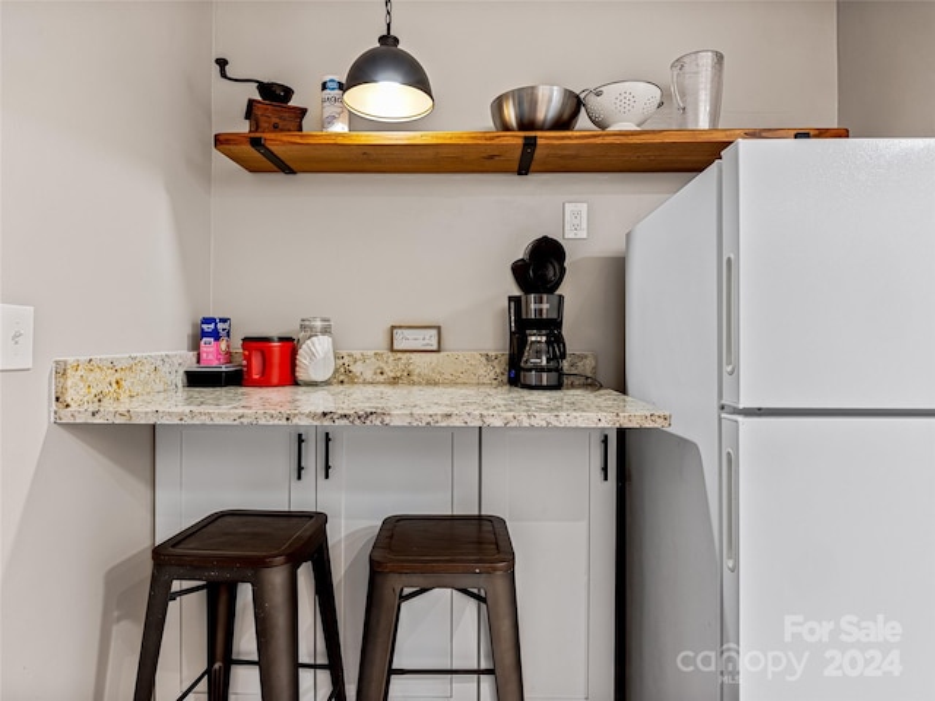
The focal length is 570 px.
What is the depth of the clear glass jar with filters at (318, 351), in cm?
180.3
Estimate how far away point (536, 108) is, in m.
1.663
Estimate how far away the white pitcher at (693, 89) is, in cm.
169.9
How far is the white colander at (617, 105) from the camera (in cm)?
171.2
